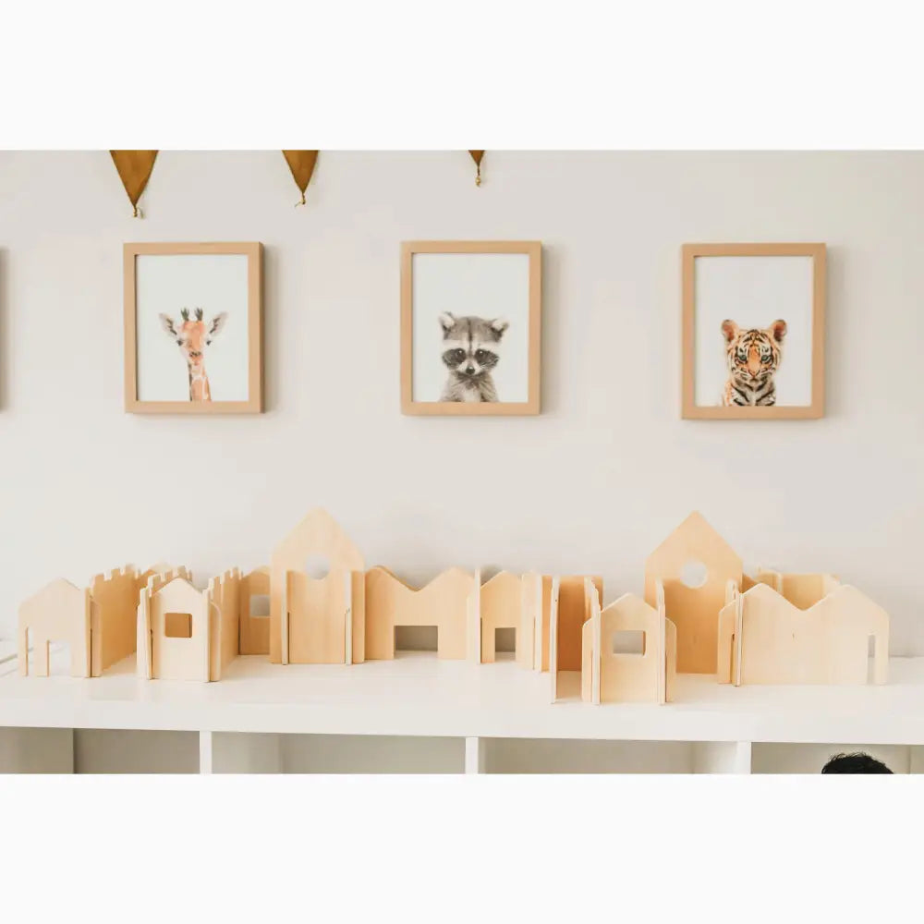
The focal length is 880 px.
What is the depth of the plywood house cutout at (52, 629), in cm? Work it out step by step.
Opposite edges: (49, 582), (49, 675)
True size ≈ 14.5 cm
Apparent size = 675 - 582 = 93 px
Depth = focal length × true size / apparent size = 880 × 14.5 / 93 = 137.2 cm
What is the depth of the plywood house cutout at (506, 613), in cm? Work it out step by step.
Opposite edges: (531, 573), (531, 669)
True size ≈ 16.1 cm
Apparent size = 669 - 573 = 96 px
Depth = focal length × true size / apparent size = 880 × 16.1 / 96 = 147.6 cm
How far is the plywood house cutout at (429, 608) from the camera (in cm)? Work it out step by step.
Opposite edges: (365, 614), (479, 614)
True size ≈ 19.4 cm
Apparent size = 479 - 365 = 114 px
Depth = focal length × true size / apparent size = 880 × 19.4 / 114 = 149.8 cm
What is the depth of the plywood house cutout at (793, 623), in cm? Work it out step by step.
Opposite edges: (718, 629), (889, 629)
True size ≈ 26.4 cm
Apparent size = 889 - 718 = 171 px
Depth = focal length × true size / apparent size = 880 × 26.4 / 171 = 135.9 cm
